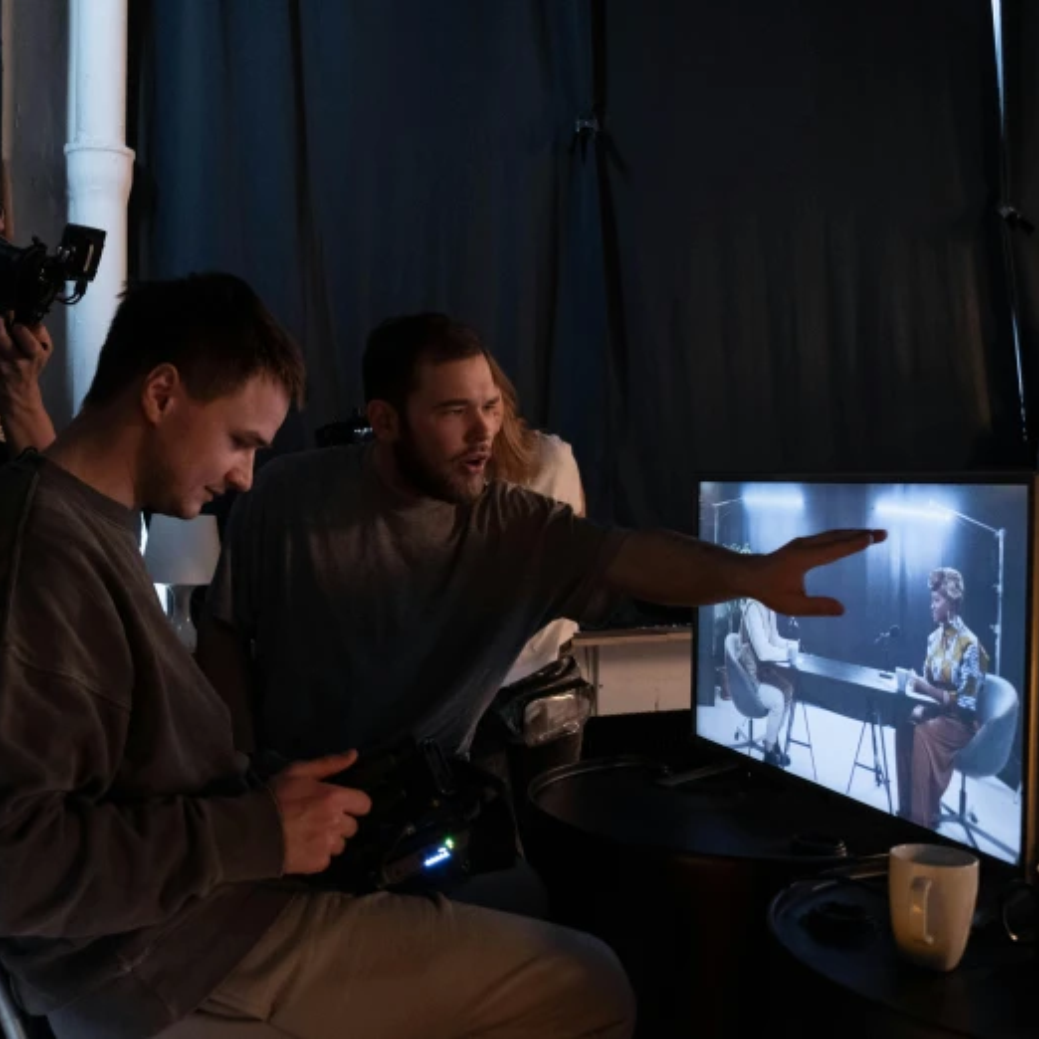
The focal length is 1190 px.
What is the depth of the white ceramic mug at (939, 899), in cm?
116.6
